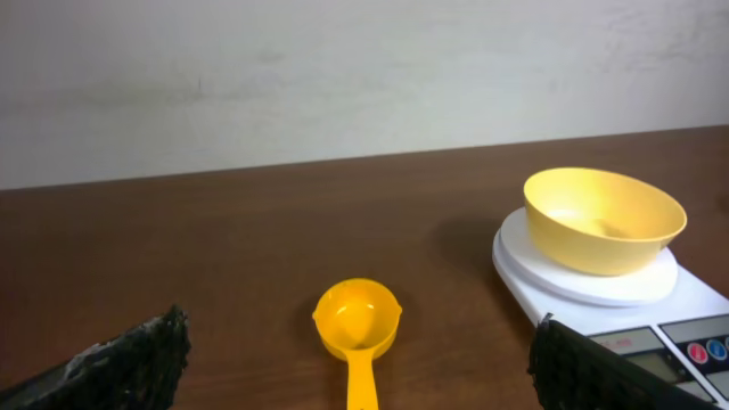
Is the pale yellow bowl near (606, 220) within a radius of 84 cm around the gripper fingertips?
yes

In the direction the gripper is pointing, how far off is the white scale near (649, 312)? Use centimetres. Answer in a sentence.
The remaining forward travel before the fingers are even with the white scale near (649, 312) is 15.0 cm.

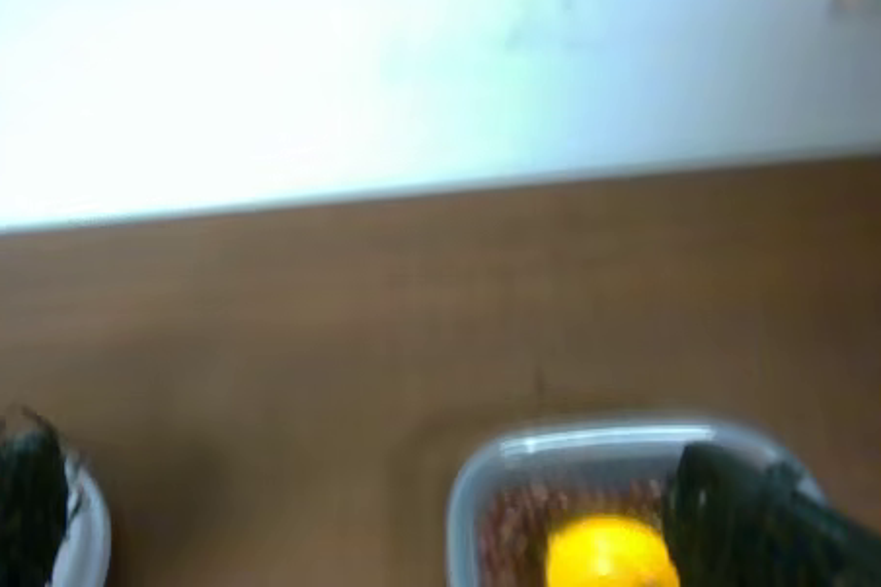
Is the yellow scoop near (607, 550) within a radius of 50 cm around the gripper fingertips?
yes

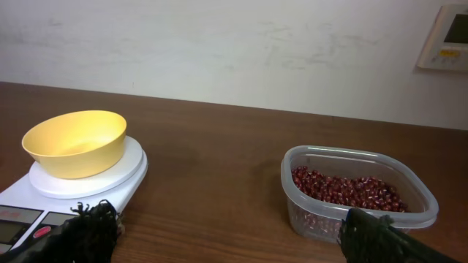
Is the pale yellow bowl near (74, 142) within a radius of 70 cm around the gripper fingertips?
yes

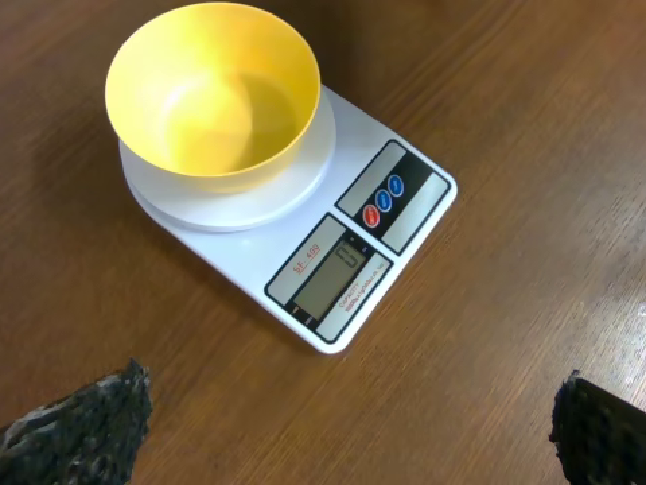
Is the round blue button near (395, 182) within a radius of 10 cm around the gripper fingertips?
no

